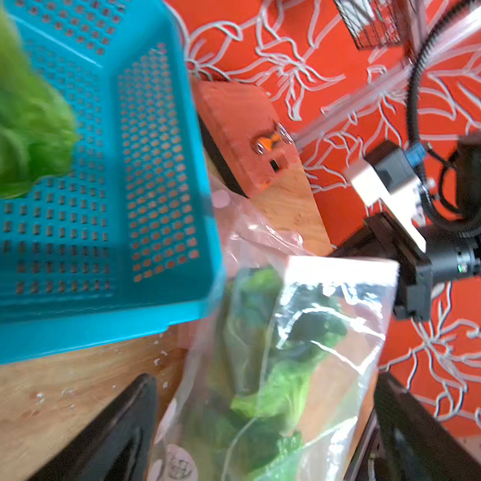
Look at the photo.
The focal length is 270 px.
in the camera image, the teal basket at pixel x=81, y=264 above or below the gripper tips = above
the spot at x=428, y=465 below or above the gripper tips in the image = below
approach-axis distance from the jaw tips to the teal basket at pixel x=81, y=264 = 140 mm
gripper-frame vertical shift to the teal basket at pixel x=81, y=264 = 44 mm down
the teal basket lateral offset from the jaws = 163 mm left
